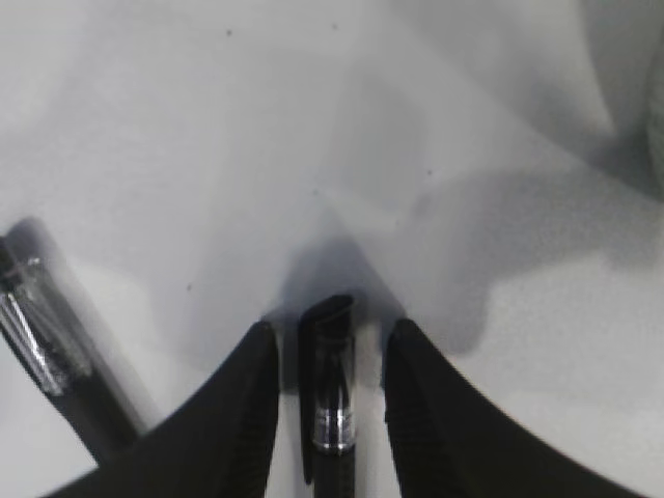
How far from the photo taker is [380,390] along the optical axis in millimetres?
124

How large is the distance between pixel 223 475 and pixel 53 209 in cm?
7.9

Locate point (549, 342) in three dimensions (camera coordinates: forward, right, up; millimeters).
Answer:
(119, 50, -27)

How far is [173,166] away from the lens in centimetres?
11.0

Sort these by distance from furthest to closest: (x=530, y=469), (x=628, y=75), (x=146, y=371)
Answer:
(x=146, y=371) → (x=628, y=75) → (x=530, y=469)

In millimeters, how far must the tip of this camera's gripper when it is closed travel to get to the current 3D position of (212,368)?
30

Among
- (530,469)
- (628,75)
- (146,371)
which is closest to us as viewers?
(530,469)

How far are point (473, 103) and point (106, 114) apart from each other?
0.077 metres

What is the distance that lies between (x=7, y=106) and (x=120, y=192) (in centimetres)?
2.9

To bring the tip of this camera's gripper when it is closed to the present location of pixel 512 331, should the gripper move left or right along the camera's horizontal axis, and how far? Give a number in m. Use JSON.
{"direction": "right", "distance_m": 0.043}

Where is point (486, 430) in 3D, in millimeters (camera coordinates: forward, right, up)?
(74, 22, -29)

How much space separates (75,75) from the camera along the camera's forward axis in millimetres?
106

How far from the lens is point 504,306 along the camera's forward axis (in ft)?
0.385

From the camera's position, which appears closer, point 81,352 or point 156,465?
point 156,465

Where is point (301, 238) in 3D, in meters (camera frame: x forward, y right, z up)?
(0.114, -0.007, -0.002)

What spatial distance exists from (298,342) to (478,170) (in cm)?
5.7

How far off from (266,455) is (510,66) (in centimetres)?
9.1

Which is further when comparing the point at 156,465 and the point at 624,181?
the point at 624,181

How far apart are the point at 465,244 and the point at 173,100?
7.0cm

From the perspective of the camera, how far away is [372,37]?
0.102 metres

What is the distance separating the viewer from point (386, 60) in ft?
0.340

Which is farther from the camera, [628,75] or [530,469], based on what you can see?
[628,75]

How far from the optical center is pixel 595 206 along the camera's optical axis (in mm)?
110

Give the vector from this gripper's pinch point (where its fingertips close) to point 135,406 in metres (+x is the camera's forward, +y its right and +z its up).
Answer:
(0.006, -0.048, -0.019)

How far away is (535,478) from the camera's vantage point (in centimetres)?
6.2

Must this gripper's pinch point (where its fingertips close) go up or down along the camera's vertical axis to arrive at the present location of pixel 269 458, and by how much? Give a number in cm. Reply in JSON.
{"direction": "down", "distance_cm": 2.1}

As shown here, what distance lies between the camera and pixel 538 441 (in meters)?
0.072
